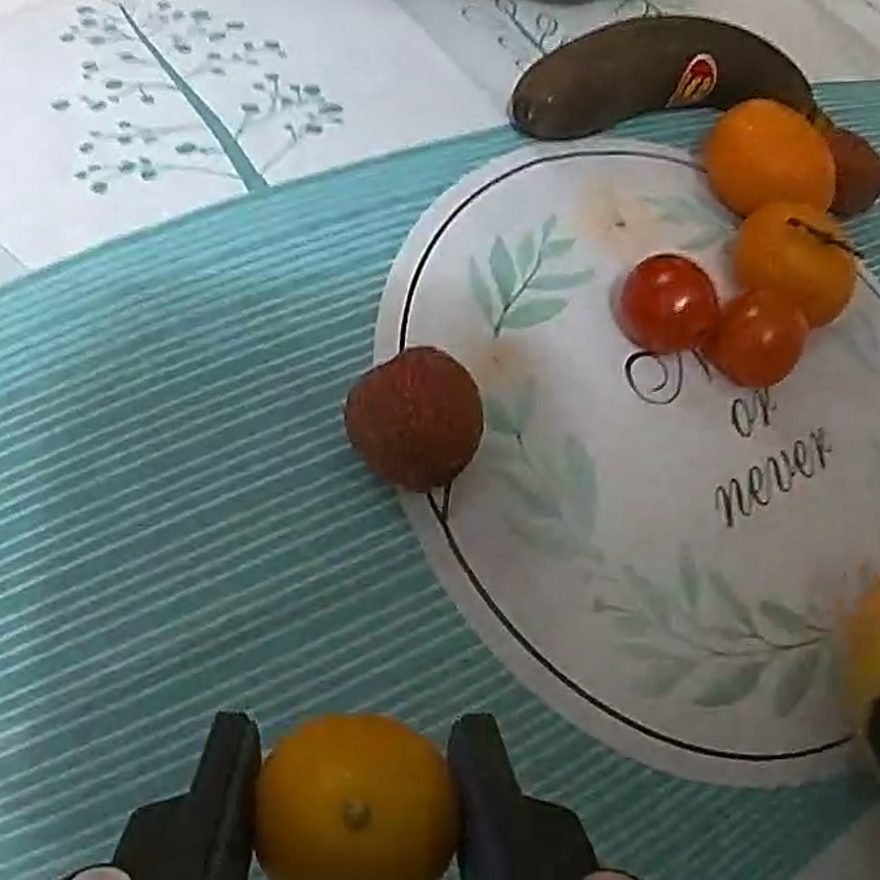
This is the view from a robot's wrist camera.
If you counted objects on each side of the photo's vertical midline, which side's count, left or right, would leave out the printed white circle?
left

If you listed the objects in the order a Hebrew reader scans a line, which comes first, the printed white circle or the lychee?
the printed white circle

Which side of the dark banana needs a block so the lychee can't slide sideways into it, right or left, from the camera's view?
left

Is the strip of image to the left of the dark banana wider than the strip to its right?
yes

